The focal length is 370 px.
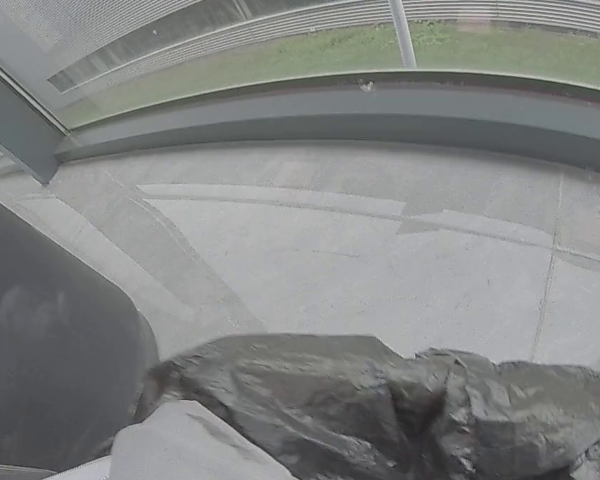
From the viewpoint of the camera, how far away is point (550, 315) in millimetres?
313

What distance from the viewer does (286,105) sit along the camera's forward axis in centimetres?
57.5

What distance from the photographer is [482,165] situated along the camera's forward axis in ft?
1.442

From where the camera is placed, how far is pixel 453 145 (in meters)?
0.470

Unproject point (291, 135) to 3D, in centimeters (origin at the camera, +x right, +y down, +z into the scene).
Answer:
(-1.0, -16.0, 58.2)

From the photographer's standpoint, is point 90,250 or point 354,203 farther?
point 90,250

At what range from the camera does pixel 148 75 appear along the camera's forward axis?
69.3cm

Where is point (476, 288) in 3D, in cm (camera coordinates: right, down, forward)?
(17.3, 3.9, 35.2)

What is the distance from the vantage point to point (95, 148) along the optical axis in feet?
2.758

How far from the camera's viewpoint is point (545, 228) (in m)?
0.366

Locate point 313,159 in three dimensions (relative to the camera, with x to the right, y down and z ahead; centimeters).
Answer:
(2.1, -11.4, 54.4)

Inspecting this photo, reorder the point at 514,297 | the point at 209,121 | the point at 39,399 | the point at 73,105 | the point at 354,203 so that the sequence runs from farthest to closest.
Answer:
the point at 73,105
the point at 209,121
the point at 354,203
the point at 514,297
the point at 39,399

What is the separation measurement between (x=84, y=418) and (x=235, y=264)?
0.264 m

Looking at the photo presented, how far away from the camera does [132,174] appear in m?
0.736

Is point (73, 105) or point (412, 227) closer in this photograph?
point (412, 227)

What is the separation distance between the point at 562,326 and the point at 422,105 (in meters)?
0.300

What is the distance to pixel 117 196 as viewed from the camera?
2.333 ft

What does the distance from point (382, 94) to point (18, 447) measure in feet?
1.909

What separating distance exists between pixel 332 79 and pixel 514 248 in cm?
35.0

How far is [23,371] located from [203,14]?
1.800 ft

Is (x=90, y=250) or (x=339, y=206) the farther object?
(x=90, y=250)

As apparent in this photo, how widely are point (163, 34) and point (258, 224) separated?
382 mm

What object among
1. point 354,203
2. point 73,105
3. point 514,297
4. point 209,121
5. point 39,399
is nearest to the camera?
point 39,399
